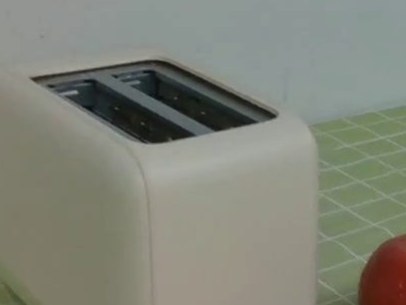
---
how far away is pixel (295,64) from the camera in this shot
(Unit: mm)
In camera coordinates, pixel (295,64) has a depth of 962 millimetres.
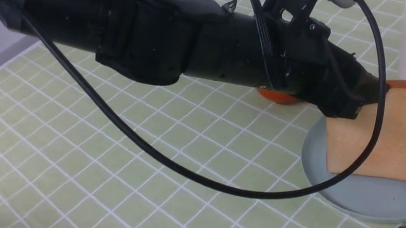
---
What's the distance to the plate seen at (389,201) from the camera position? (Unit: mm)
The plate seen at (389,201) has a depth from the camera of 489 millimetres.
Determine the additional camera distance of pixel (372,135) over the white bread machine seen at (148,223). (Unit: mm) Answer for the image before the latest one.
The distance from the camera to pixel (372,135) exceeds that to the white bread machine seen at (148,223) by 523 millimetres.
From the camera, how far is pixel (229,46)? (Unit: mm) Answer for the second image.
The range from the camera to pixel (229,46) is 375 millimetres.
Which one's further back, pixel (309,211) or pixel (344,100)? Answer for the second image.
Comparing pixel (344,100) and pixel (309,211), the more distant object is pixel (309,211).
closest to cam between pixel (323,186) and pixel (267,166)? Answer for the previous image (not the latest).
Weighing pixel (323,186) against pixel (267,166) for camera distance, the nearer is pixel (267,166).
